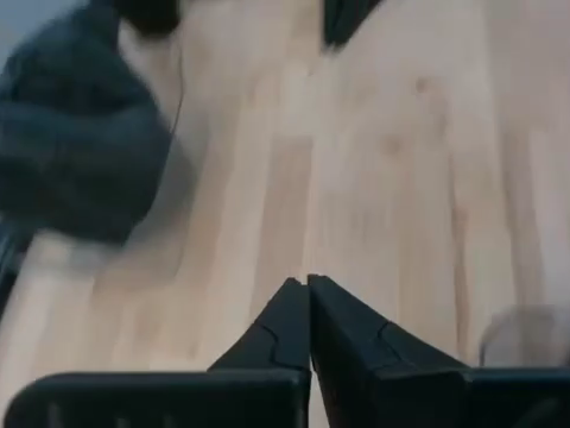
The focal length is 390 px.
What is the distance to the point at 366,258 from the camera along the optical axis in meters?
0.371

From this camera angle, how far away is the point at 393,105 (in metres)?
0.434

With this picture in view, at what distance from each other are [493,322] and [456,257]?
62mm

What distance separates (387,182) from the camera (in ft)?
1.306

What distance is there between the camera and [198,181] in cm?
44.8

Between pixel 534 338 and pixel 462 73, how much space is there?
280mm

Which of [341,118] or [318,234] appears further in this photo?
[341,118]

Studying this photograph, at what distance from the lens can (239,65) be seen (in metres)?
0.508

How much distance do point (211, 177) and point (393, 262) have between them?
22.2 cm

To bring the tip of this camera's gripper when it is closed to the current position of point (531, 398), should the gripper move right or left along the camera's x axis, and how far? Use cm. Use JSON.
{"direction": "right", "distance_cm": 1.9}

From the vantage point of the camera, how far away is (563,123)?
1.261 ft

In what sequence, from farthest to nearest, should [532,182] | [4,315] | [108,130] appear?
[4,315] → [532,182] → [108,130]

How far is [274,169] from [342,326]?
0.367 m

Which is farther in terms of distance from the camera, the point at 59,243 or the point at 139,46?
the point at 139,46

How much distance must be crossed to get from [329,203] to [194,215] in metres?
0.152

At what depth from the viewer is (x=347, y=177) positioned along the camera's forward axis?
1.344 feet

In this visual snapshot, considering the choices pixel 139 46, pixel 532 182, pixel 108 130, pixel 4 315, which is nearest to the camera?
pixel 108 130

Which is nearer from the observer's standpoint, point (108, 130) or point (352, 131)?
point (108, 130)

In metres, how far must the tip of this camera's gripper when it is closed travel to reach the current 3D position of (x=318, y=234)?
0.283

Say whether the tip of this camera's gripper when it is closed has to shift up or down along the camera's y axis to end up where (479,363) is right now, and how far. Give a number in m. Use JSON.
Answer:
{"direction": "down", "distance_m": 0.101}

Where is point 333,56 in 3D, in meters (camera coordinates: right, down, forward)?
(0.059, -0.195, 0.479)

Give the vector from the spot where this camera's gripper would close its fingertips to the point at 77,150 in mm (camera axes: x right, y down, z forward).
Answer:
(-172, -72, 192)

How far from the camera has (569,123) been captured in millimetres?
383

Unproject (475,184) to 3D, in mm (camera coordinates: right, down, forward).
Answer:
(183, -28, 378)

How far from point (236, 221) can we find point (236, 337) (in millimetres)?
121

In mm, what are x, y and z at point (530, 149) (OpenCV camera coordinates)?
(237, -63, 381)

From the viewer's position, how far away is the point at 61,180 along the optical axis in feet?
1.051
